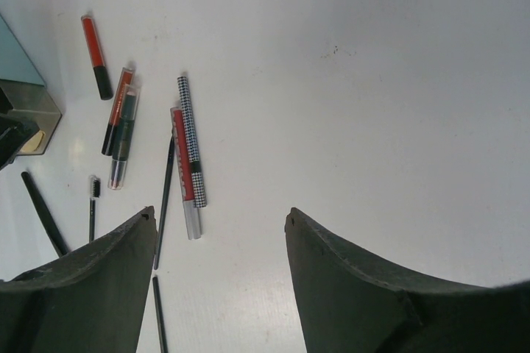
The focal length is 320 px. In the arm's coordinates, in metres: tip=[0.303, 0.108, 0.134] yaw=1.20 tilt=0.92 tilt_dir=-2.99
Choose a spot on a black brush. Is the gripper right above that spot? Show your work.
Black brush: pixel (94, 182)
Going straight down, the gripper lands at: (308, 179)
Gap right in the picture ≈ -0.275 m
Gap up in the picture ≈ -0.023 m
Picture right, in the arm's axes = (cos(yaw), sin(yaw)) = (cos(1.20), sin(1.20)) = (0.362, 0.932)
Picture up, in the arm's axes = (-sin(yaw), cos(yaw)) = (-0.932, 0.362)
Move = gap right × picture right + gap up × picture up = -0.275 × (0.362, 0.932) + (-0.023) × (-0.932, 0.362) = (-0.078, -0.265) m
Goal = tip + move = (0.303, 0.108) + (-0.078, -0.265) = (0.225, -0.157) m
Distance to move = √((-0.078)² + (-0.265)²) = 0.276 m
Lined up (within 0.02 m)? 0.276 ≥ 0.02, so no
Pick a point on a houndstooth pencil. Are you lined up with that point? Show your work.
Houndstooth pencil: pixel (183, 84)
Going straight down, the gripper lands at: (308, 179)
Gap right in the picture ≈ -0.125 m
Gap up in the picture ≈ 0.084 m
Picture right, in the arm's axes = (cos(yaw), sin(yaw)) = (cos(1.20), sin(1.20)) = (0.362, 0.932)
Picture up, in the arm's axes = (-sin(yaw), cos(yaw)) = (-0.932, 0.362)
Move = gap right × picture right + gap up × picture up = -0.125 × (0.362, 0.932) + 0.084 × (-0.932, 0.362) = (-0.124, -0.086) m
Goal = tip + move = (0.303, 0.108) + (-0.124, -0.086) = (0.179, 0.022) m
Distance to move = √((-0.124)² + (-0.086)²) = 0.151 m
Lined up (within 0.02 m)? 0.151 ≥ 0.02, so no
